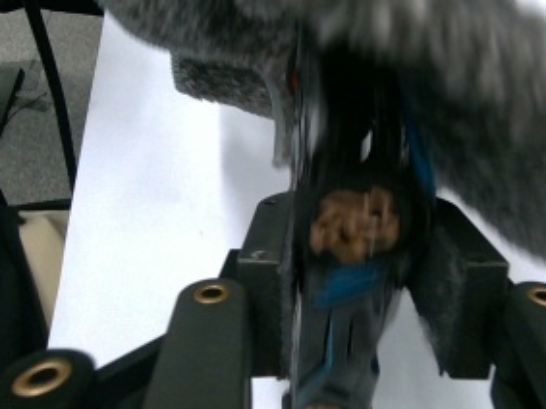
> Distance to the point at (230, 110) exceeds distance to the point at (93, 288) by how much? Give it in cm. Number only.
6.7
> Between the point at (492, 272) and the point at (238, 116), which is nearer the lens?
point at (492, 272)
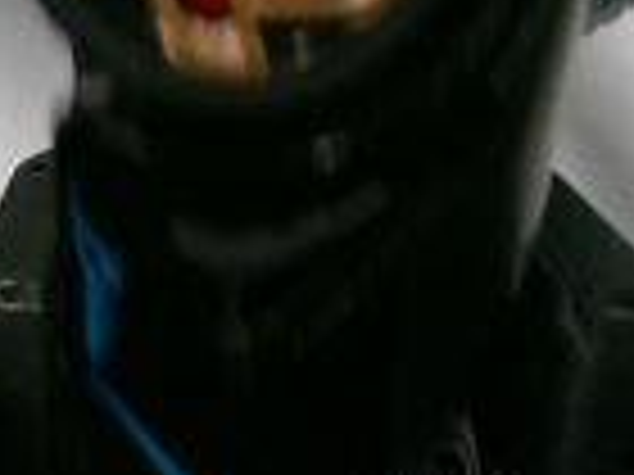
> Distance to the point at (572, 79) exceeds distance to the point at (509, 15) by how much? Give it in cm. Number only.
13.4
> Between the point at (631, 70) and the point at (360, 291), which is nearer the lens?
point at (360, 291)
